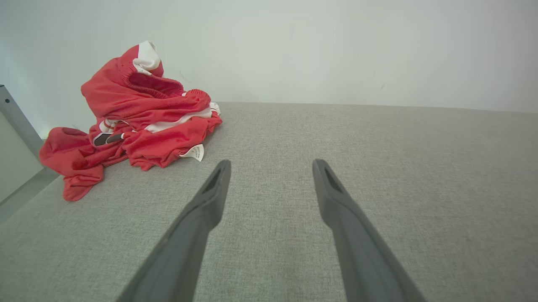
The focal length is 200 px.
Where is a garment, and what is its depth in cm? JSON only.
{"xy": [157, 118], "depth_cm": 27.3}
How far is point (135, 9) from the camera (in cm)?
51.9
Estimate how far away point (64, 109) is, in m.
0.70
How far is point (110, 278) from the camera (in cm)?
16.7
